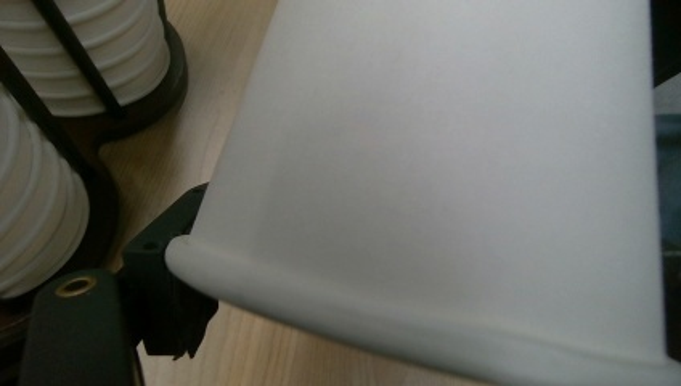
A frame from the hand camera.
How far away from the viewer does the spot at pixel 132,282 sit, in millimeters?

63 millimeters

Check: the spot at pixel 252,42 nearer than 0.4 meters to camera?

yes

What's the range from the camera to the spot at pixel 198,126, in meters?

0.212 meters

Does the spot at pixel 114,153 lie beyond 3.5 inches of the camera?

yes

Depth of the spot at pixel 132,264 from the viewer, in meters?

0.063 meters

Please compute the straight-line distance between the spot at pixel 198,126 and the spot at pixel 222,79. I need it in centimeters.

4.0 centimeters

